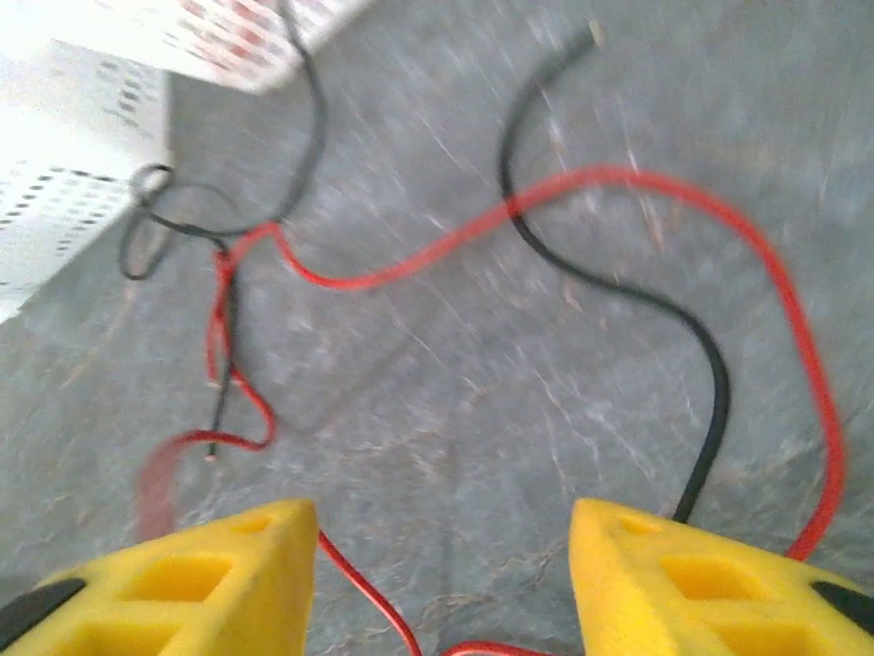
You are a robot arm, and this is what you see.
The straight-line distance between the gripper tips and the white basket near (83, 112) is 0.310 m.
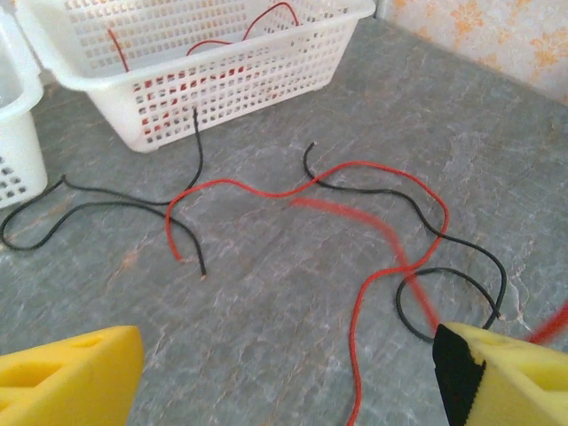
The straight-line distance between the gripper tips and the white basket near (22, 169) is 0.307 m.
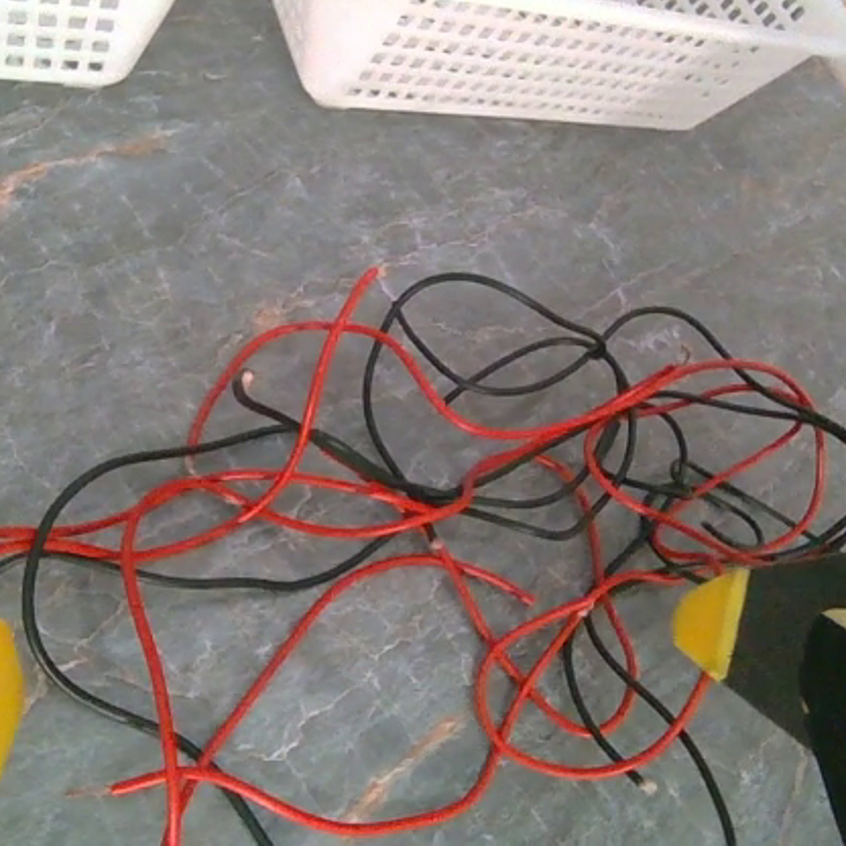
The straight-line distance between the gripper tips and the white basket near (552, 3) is 0.311 m.
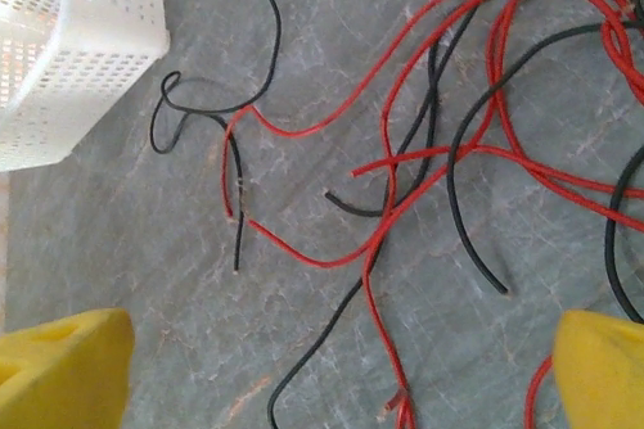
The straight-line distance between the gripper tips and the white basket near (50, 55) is 0.370 m.
